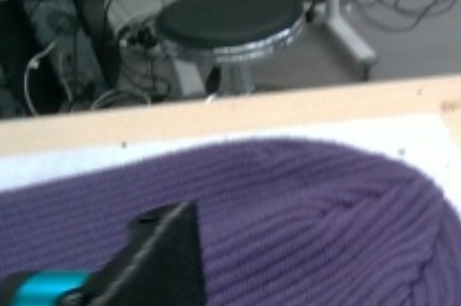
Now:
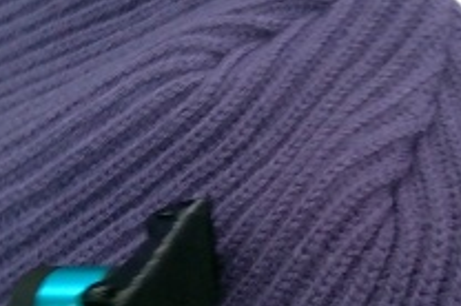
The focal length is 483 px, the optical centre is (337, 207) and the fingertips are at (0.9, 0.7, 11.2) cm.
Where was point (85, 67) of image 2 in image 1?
[245, 208]
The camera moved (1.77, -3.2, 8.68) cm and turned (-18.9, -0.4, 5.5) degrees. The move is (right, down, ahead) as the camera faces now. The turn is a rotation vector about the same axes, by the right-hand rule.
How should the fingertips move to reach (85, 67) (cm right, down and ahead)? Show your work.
Same point in image 1: (245, 208)
Lens distortion: small
Without the rotation = (245, 208) rotated by (18.9, 0.4, -5.5) degrees = (236, 53)
Disparity in x = 236 - 85 = 151 px
Pixels from centre = 236 - 337 = -101 px
Depth = (focal length * move right - pixels from centre * move ahead) / disparity = (483 * 1.77 - (-101) * 8.68) / 151 = (854.91 - (-876.68)) / 151 = 1731.59 / 151 = 11.5 cm
Right of the camera = (x - centre x) * depth / focal length = (85 - 337) * 11.5 / 483 = -6.0 cm
Down from the camera = (y - centre y) * depth / focal length = (67 - 207) * 11.5 / 483 = -3.3 cm
Offset = (right, down, depth) - fingertips = (-6.0, -3.3, 11.5) - (0.9, 0.7, 11.2) = (-6.9, -4.0, 0.3) cm
Between the fingers? no
